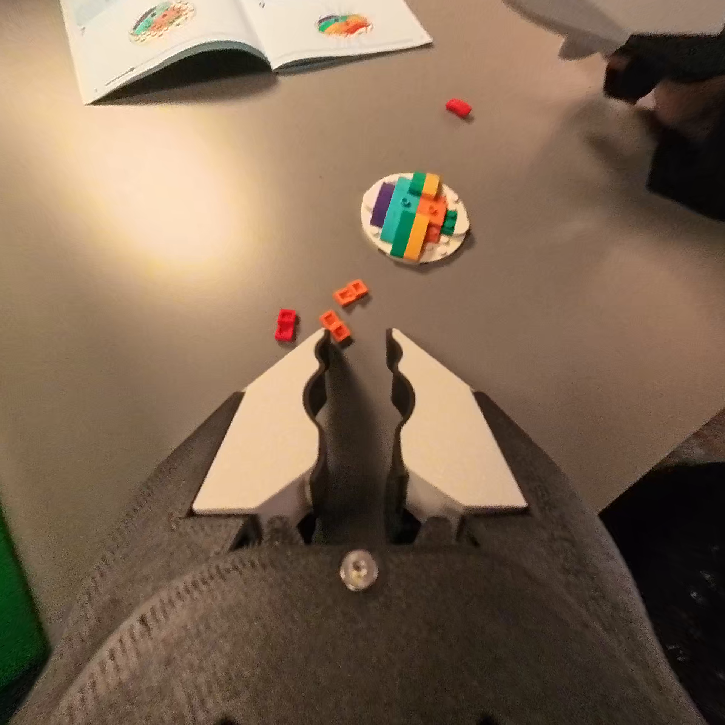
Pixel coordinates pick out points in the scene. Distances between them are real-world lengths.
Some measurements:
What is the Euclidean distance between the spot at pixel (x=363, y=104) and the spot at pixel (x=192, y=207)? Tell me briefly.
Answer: Roughly 14 centimetres in a straight line.
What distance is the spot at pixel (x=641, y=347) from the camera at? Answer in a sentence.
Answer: The spot at pixel (x=641, y=347) sits about 17 centimetres away.
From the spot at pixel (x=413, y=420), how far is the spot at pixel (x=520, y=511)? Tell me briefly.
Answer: Roughly 3 centimetres.
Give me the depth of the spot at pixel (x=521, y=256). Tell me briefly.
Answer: Somewhere near 18 centimetres.
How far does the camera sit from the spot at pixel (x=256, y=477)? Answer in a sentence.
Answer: I'd estimate 7 centimetres.
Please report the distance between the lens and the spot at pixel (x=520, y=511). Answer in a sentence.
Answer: It's roughly 6 centimetres from the lens.
